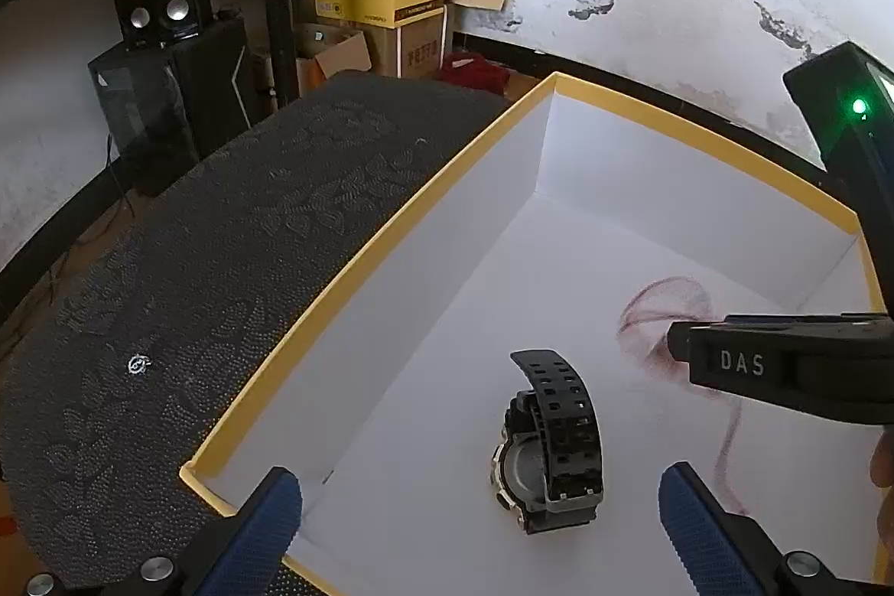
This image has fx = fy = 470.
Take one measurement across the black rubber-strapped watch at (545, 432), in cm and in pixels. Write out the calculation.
Physical size: about 8.2 cm
Edge pixels: (541, 350), (550, 530)
Size in the image = sqrt((550 - 541)^2 + (530 - 350)^2) = 180 px
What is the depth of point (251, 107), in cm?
88.1
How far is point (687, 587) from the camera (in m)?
0.201
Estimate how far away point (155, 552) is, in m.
0.183
